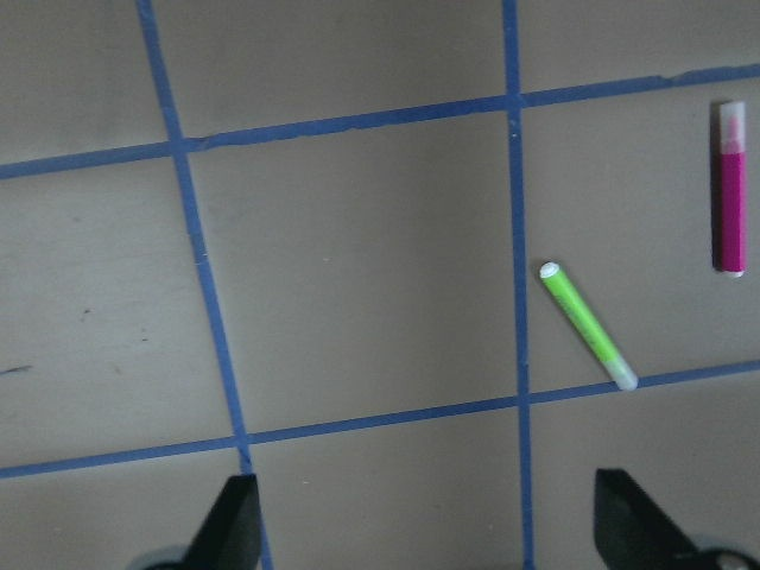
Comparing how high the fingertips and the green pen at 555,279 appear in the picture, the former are lower.
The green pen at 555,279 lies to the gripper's right.
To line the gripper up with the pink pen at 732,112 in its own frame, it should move 241 mm to the right and 156 mm up.
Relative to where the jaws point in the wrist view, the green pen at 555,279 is 33 mm up.
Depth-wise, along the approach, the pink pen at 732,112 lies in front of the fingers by 259 mm.
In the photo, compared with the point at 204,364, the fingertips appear lower.
